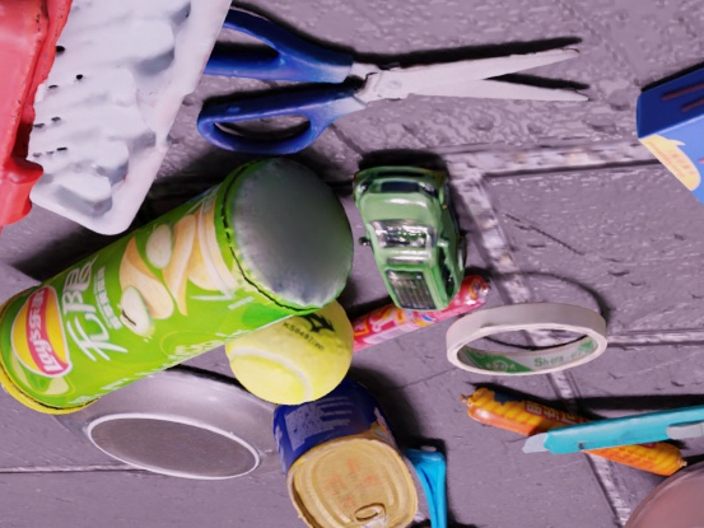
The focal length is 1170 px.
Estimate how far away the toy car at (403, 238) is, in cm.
54.3
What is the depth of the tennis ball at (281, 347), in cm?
61.1
